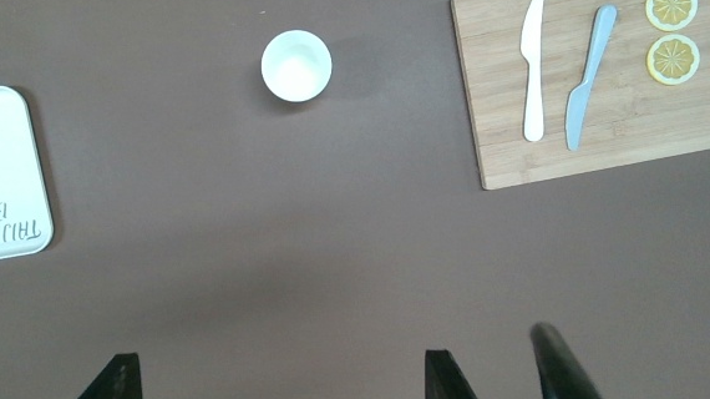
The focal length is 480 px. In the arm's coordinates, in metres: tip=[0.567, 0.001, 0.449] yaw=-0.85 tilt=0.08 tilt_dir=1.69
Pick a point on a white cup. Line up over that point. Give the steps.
White cup: at (295, 61)
Spot straight below the gripper: (327, 205)
Offset right in the picture ≈ -0.031 m
Offset up in the picture ≈ 0.169 m
Picture right, in the arm's axes = (cos(yaw), sin(yaw)) = (cos(-0.85), sin(-0.85)) = (0.660, -0.751)
Picture up, in the arm's axes = (-sin(yaw), cos(yaw)) = (0.751, 0.660)
Move = offset right * picture right + offset up * picture up = -0.031 * (0.660, -0.751) + 0.169 * (0.751, 0.660) = (0.106, 0.135) m
Goal = tip + move = (0.567, 0.001) + (0.106, 0.135) = (0.673, 0.136) m
Distance to move = sqrt(0.106^2 + 0.135^2) = 0.172 m
Lined up before the move (within 0.02 m)? 0.172 >= 0.02, so no
